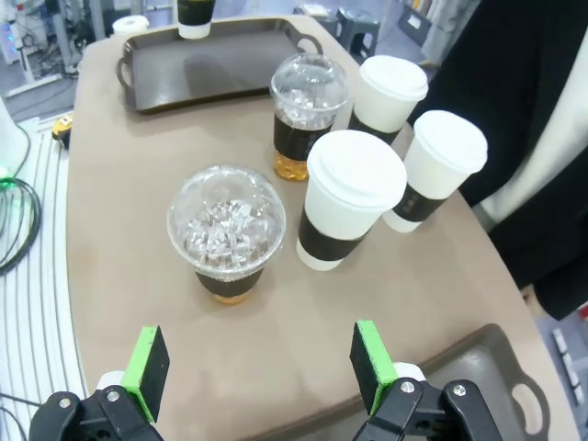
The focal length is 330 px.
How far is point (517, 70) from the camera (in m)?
0.364
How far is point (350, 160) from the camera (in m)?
0.272
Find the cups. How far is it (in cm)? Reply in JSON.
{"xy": [227, 231], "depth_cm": 21.8}
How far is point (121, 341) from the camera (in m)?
0.316
